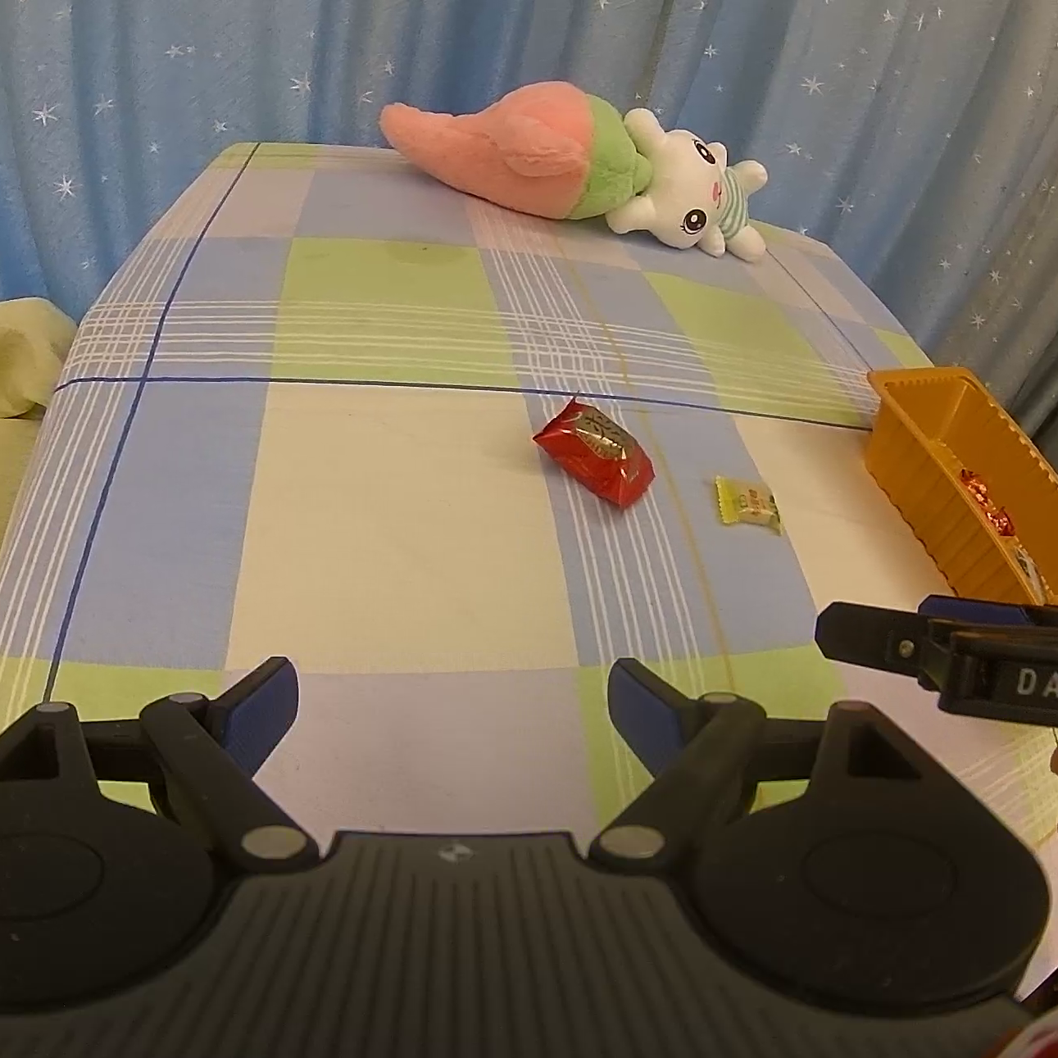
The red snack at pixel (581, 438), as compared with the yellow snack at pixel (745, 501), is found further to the left in the image.
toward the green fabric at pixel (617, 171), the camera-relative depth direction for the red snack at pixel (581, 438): farther
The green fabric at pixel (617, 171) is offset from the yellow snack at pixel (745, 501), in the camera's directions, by 2.6 cm to the left, 28.9 cm up and 13.0 cm forward.
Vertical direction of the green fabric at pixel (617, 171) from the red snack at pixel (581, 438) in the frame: up
